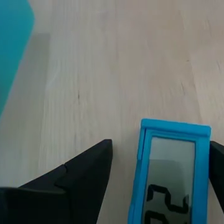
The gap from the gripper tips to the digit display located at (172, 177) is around 2.3 cm.
